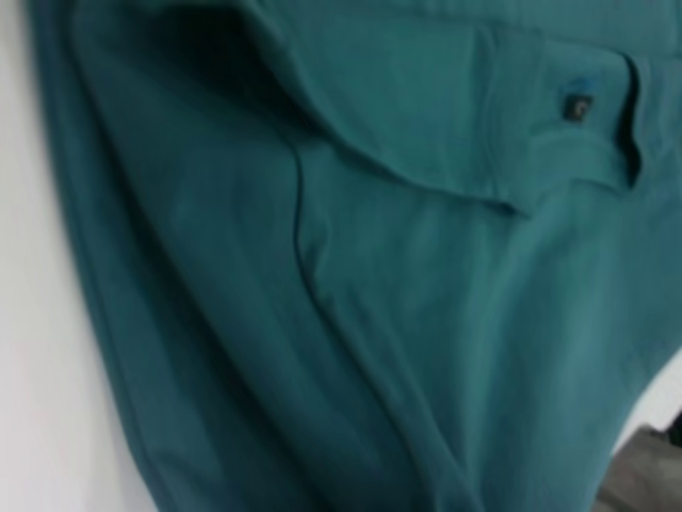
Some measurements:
[request] Estimate the real-world distance between the spot at 69,401 and the spot at 20,205. A rough figure will do.
[reply] Close to 2 inches.
[request] At what distance from the camera does the spot at 34,290 appear? A rough figure will do.
[reply] The depth is 6 inches.
[request] Say how far the spot at 45,144 is from the spot at 68,336. A rough figure will do.
[reply] Roughly 2 inches in a straight line.
[request] Tell me the distance between the camera and the spot at 54,392. A rough figure will do.
[reply] That's 6 inches.
[request] How far away from the viewer does the spot at 45,144 sit? A rough figure will do.
[reply] Its depth is about 6 inches.
[request] Guess how far the spot at 69,401 is from the lens. A rough figure will do.
[reply] It's about 6 inches away.
